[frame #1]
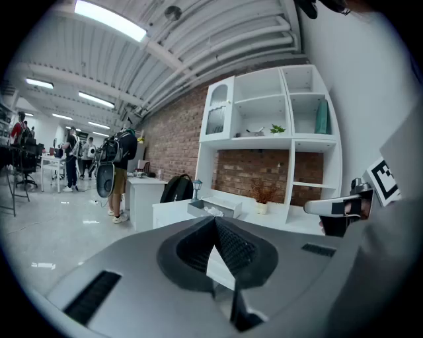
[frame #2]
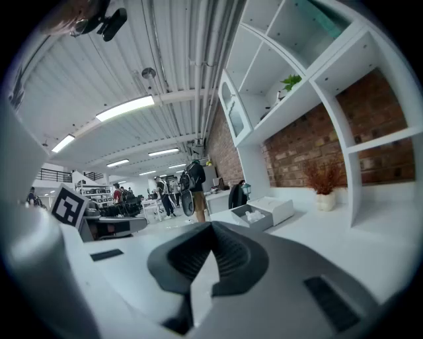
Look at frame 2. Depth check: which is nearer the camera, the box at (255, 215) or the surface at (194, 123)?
box at (255, 215)
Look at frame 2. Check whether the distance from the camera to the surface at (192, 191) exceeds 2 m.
No.
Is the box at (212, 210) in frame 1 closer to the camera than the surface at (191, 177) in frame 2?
Yes.
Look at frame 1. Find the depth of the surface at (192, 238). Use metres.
0.072
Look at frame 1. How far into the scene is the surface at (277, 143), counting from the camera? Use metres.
0.608
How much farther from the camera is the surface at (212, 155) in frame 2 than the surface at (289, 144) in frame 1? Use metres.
2.558
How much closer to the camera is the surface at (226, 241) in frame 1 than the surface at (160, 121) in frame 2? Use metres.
2.260
